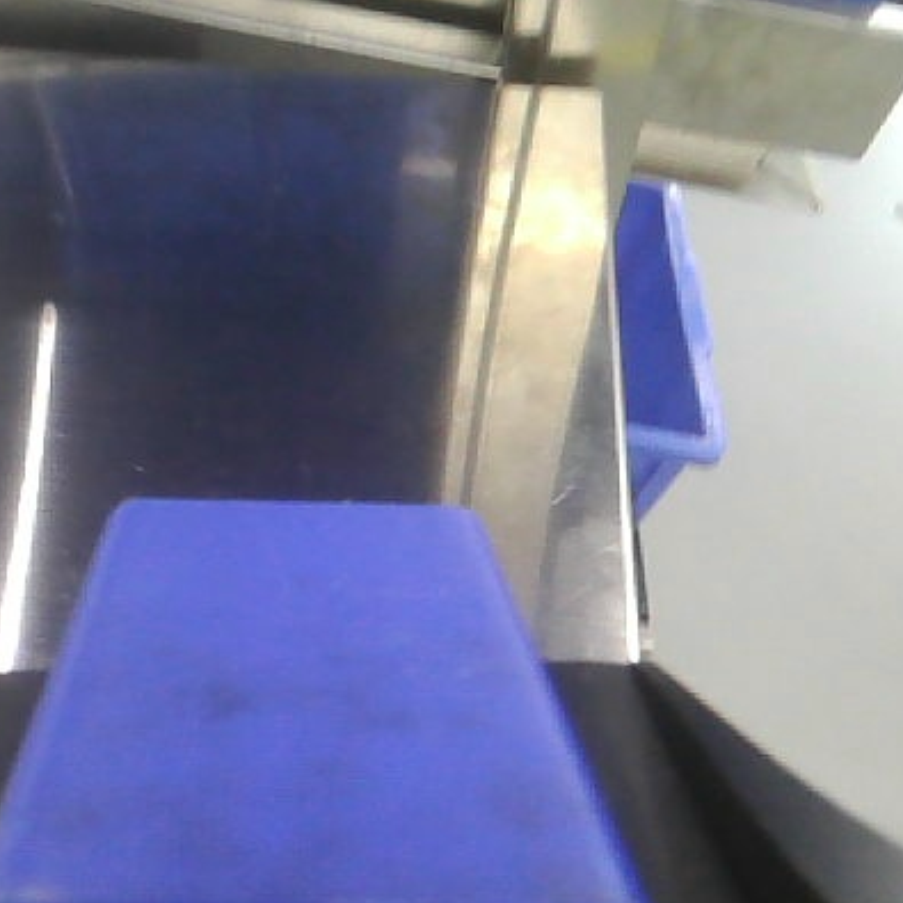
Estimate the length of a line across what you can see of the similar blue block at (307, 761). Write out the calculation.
True size: about 4.0 cm
Opposite edges: (19, 761), (581, 761)
Apparent size = 581 - 19 = 562 px
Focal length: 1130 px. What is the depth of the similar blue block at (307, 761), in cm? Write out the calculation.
Distance from the camera = focal length * true size / apparent size = 1130 * 4.0 / 562 = 8.0 cm
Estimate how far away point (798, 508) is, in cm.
130.5
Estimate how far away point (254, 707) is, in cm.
8.6
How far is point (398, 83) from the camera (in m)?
0.481
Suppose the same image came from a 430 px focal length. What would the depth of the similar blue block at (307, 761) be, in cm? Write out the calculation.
Distance from the camera = focal length * true size / apparent size = 430 * 4.0 / 562 = 3.1 cm
